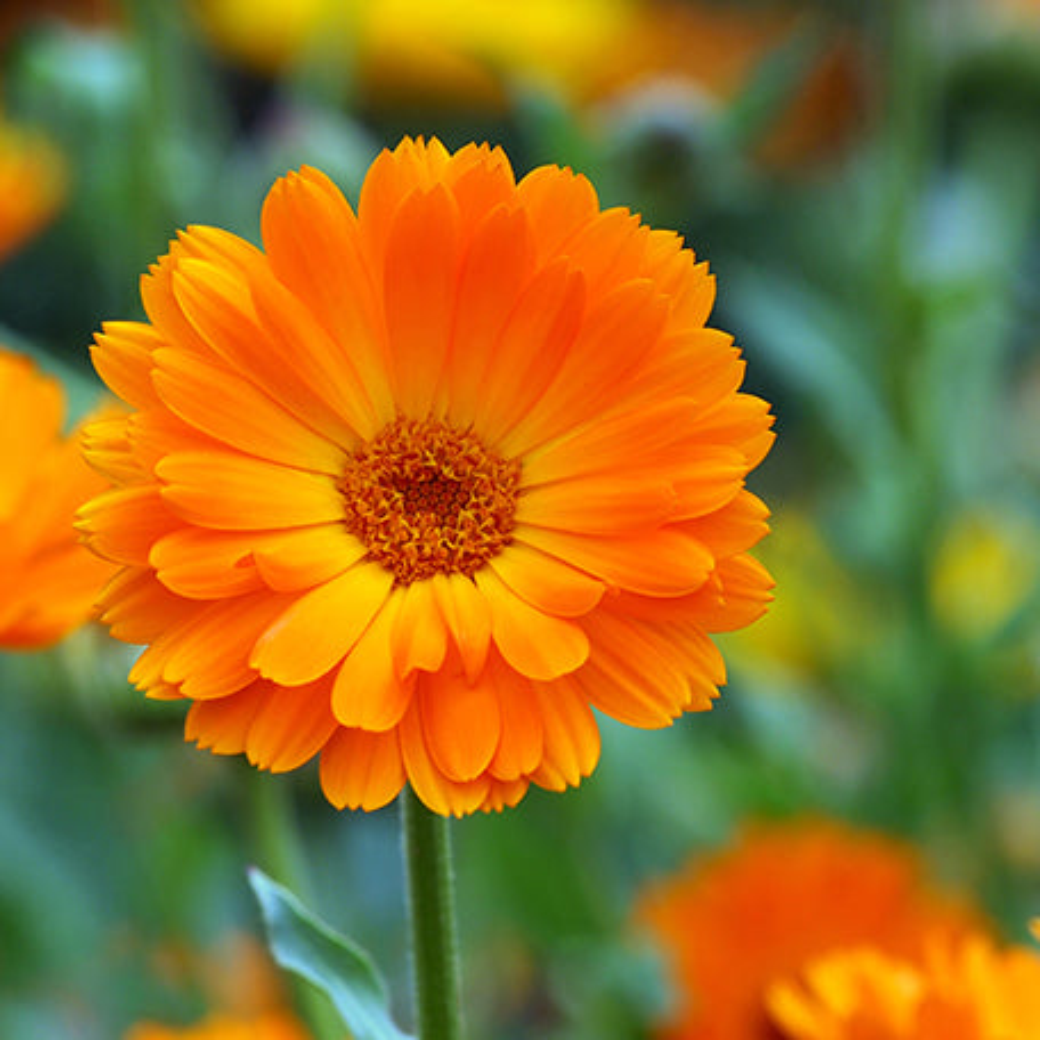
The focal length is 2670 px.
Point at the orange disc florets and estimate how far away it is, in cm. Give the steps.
Position in the image: (429, 500)
Edge pixels: (340, 480), (512, 518)
Span in pixels = sqrt((512 - 340)^2 + (518 - 480)^2) = 176 px
True span: about 1.8 cm
Depth = focal length * true span / span in pixels = 2670 * 1.8 / 176 = 27.3 cm
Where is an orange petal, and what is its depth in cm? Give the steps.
Position in the image: (329, 272)
Edge pixels: (286, 176), (393, 418)
Span in pixels = sqrt((393 - 286)^2 + (418 - 176)^2) = 265 px
True span: about 2.4 cm
Depth = focal length * true span / span in pixels = 2670 * 2.4 / 265 = 24.2 cm
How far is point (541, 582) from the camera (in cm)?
24.8
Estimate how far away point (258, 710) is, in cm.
23.8
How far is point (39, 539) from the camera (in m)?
0.278
